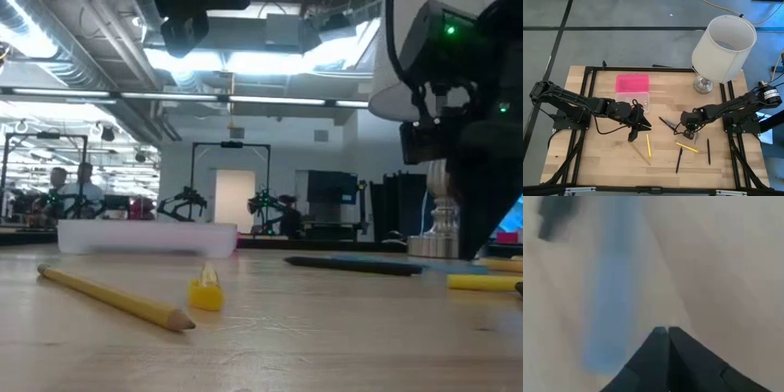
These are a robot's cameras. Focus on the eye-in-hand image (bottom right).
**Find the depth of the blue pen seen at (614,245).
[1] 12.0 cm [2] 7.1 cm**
[1]

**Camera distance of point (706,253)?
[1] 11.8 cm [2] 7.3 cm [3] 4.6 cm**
[1]

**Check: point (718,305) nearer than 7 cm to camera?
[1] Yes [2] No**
[2]

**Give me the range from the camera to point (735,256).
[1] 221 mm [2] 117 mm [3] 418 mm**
[2]

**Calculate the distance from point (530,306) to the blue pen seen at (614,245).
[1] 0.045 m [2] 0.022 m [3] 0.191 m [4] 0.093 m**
[1]

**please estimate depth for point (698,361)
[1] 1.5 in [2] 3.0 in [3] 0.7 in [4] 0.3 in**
[2]

